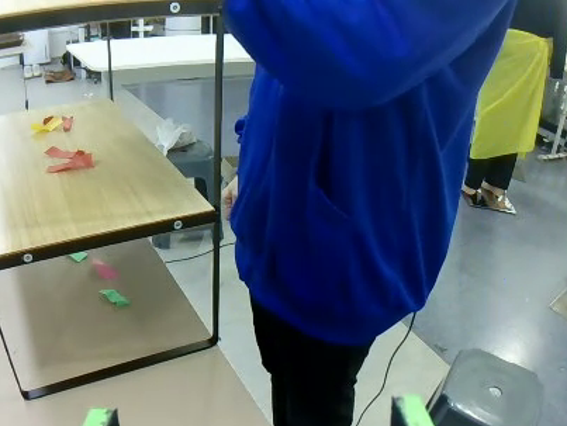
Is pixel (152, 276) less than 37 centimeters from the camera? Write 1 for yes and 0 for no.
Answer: 0
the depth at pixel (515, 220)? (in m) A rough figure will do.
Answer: 2.79 meters
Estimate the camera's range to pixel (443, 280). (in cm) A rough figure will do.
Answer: 217 centimeters
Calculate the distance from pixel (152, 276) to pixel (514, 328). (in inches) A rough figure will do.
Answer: 69 inches
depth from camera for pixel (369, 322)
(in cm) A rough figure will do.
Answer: 64 centimeters
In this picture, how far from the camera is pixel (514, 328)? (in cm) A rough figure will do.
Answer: 191 centimeters
